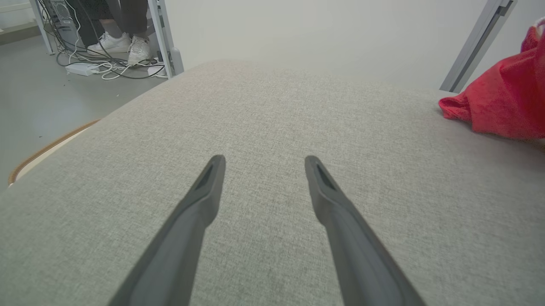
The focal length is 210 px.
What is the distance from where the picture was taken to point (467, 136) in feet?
0.776

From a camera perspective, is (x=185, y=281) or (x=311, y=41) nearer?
(x=185, y=281)

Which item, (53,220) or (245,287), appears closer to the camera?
(245,287)

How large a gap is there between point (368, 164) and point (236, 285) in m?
0.152

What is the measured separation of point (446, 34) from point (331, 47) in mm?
298

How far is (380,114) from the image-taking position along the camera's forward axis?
0.877 feet

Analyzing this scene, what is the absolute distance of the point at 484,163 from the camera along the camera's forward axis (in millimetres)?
203

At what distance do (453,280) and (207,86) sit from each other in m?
0.348

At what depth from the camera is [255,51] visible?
734mm

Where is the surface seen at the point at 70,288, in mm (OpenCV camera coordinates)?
(-136, 94, 132)

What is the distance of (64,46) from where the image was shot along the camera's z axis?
4.387 ft

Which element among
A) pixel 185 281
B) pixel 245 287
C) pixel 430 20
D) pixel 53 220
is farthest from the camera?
pixel 430 20

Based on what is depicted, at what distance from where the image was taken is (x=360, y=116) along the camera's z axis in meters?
0.262

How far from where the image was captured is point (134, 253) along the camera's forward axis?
14.6 cm

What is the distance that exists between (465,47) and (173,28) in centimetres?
94.9

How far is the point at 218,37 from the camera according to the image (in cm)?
74.7

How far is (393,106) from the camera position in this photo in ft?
0.938

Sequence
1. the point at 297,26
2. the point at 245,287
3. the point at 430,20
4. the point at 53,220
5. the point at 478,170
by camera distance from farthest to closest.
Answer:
the point at 297,26 → the point at 430,20 → the point at 478,170 → the point at 53,220 → the point at 245,287

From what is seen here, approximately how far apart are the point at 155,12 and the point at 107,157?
0.913 meters

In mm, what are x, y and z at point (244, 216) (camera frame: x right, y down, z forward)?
(-22, 53, 163)

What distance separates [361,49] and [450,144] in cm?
49.6

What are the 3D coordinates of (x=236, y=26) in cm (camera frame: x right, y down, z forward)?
(-12.1, -41.5, 70.2)

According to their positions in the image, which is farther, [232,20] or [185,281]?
[232,20]
